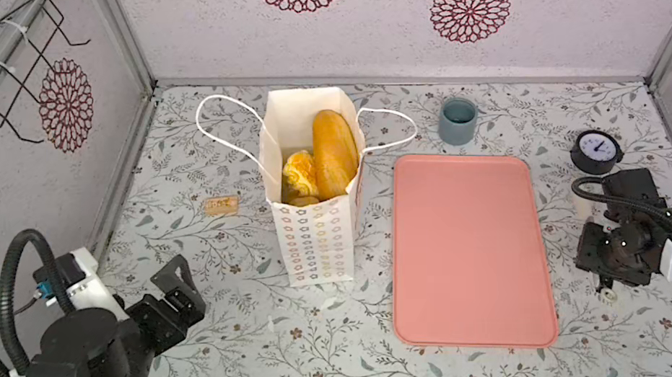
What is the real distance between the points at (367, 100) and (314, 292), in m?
0.461
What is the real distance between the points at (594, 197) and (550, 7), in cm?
58.0
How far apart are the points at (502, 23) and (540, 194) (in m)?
0.387
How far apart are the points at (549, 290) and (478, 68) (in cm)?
56.0
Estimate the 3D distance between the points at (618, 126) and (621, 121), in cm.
2.4
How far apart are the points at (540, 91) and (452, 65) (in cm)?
21.1
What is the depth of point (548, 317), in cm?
88.7
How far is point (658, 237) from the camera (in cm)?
60.1
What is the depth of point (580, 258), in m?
0.778
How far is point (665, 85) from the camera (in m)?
1.261
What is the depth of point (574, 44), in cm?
123.1
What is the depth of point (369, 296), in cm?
91.5
